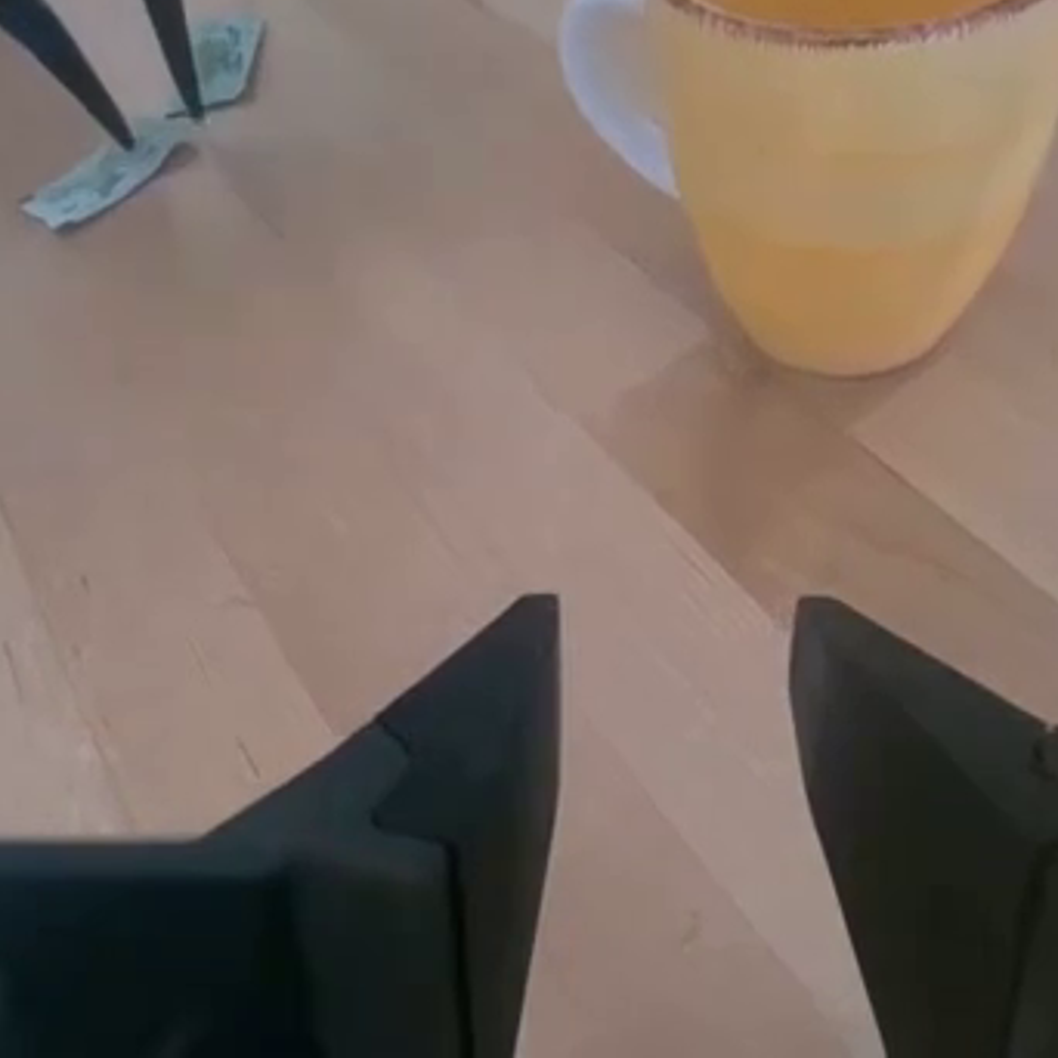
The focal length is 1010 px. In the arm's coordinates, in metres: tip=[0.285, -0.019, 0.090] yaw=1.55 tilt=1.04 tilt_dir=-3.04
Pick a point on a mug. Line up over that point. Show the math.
Mug: at (818, 81)
Going straight down, the gripper lands at: (751, 929)
Gap right in the picture: about 0.030 m
Gap up in the picture: about 0.115 m
Picture right, in the arm's axes = (cos(yaw), sin(yaw)) = (cos(1.55), sin(1.55)) = (0.021, 1.000)
Picture up, in the arm's axes = (-sin(yaw), cos(yaw)) = (-1.000, 0.021)
Move = gap right * picture right + gap up * picture up = 0.030 * (0.021, 1.000) + 0.115 * (-1.000, 0.021) = (-0.114, 0.032) m
Target = tip + move = (0.285, -0.019) + (-0.114, 0.032) = (0.171, 0.013) m
Length of the move = sqrt((-0.114)^2 + 0.032^2) = 0.118 m
Lined up to begin with (within 0.02 m)? 0.118 >= 0.02, so no
